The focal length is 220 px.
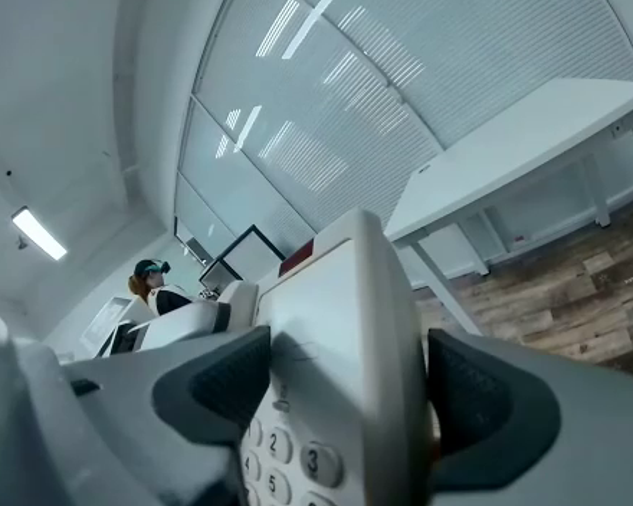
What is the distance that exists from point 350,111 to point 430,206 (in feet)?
2.48

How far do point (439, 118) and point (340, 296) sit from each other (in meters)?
1.08

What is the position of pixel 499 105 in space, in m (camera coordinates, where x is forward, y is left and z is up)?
(0.590, -0.768, 0.600)

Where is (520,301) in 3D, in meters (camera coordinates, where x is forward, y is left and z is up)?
(0.792, -0.960, -0.274)

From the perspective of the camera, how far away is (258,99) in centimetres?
119.2

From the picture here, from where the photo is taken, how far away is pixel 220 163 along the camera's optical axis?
179.7 cm

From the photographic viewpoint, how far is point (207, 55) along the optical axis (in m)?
1.14

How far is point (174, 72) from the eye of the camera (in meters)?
1.40

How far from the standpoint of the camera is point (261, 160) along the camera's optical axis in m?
1.52

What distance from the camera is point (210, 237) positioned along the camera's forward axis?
2.95 m

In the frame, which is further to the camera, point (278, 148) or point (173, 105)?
point (173, 105)

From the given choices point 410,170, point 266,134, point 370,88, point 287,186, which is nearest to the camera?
point 370,88

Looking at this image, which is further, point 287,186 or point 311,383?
point 287,186

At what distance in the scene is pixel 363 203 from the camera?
131.2 cm

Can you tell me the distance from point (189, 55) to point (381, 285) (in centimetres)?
221.8

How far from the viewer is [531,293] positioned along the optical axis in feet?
2.47

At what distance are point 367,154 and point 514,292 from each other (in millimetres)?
1075

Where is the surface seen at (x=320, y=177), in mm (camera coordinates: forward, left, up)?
(1351, -18, 487)

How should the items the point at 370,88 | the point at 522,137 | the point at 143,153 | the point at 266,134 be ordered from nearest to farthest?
the point at 522,137, the point at 370,88, the point at 266,134, the point at 143,153

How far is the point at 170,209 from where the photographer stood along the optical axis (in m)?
3.21

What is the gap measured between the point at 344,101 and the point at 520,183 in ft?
3.06

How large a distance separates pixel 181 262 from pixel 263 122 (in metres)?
3.66
